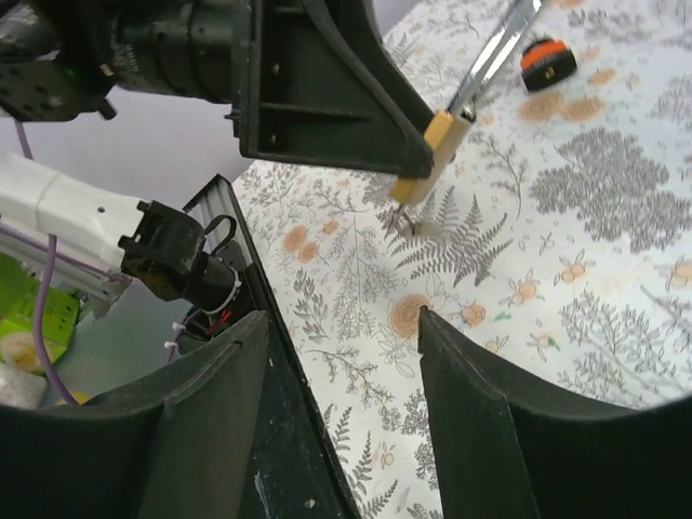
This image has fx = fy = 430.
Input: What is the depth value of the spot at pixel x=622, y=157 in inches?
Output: The depth is 12.9 inches.
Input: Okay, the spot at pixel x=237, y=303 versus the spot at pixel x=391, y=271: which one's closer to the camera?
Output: That's the spot at pixel x=391, y=271.
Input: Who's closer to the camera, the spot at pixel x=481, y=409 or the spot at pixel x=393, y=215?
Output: The spot at pixel x=481, y=409 sits closer.
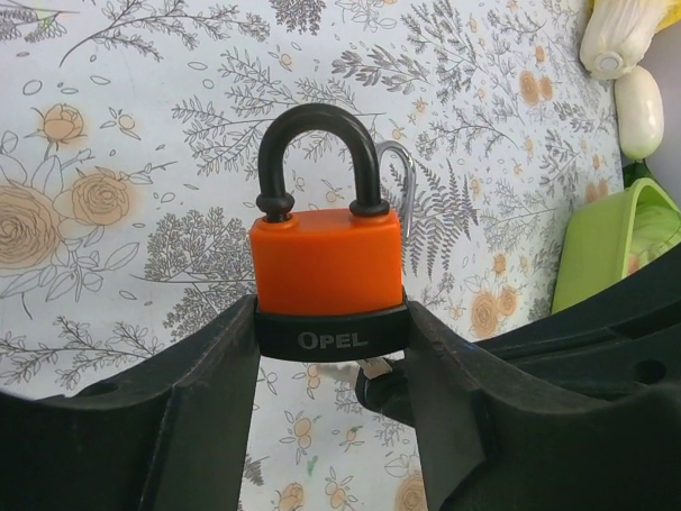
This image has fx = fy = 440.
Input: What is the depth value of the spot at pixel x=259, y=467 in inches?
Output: The depth is 10.5 inches.
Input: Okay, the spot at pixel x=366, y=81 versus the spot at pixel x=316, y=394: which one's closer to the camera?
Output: That's the spot at pixel x=316, y=394.
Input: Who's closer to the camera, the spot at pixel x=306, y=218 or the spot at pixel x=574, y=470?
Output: The spot at pixel x=574, y=470 sits closer.
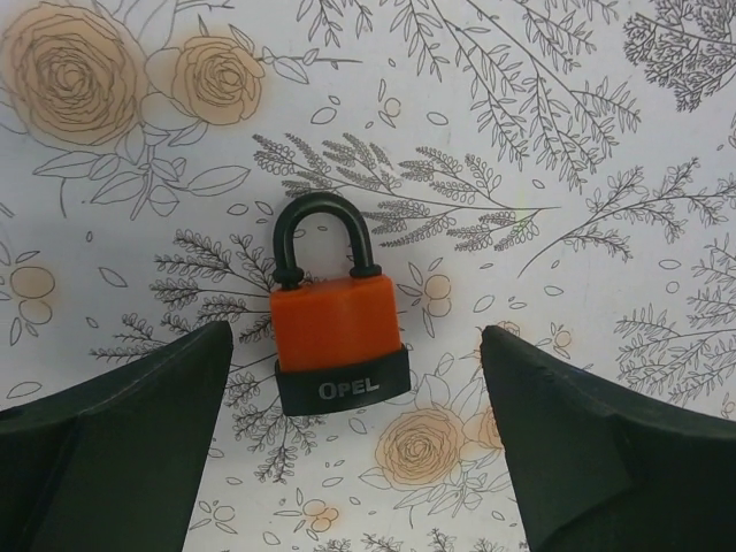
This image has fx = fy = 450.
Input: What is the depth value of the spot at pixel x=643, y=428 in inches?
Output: The depth is 2.6 inches.
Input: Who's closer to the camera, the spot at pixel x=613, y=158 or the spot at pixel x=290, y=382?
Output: The spot at pixel x=290, y=382 sits closer.
